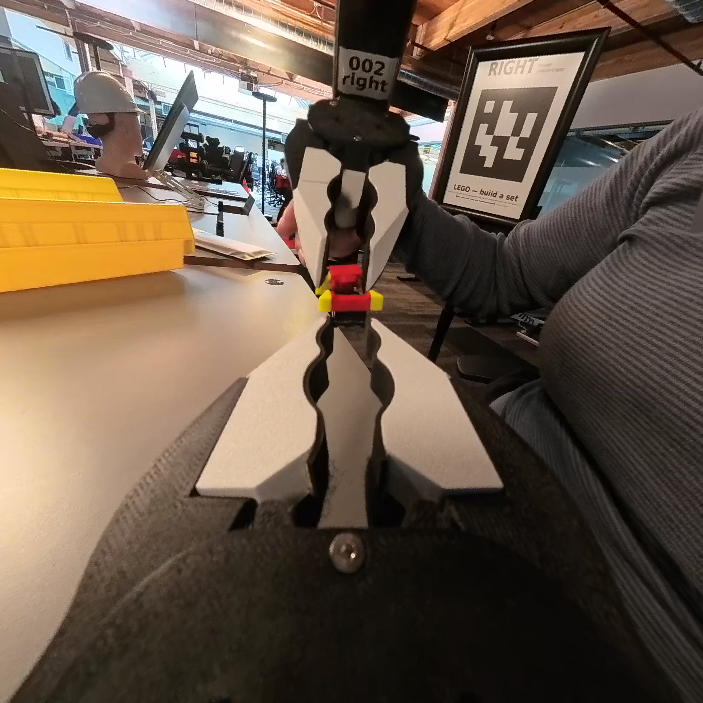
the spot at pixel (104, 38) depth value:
4462 millimetres
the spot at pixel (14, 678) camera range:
105 millimetres
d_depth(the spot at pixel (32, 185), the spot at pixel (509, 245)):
88 millimetres
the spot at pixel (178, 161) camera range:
2066 millimetres
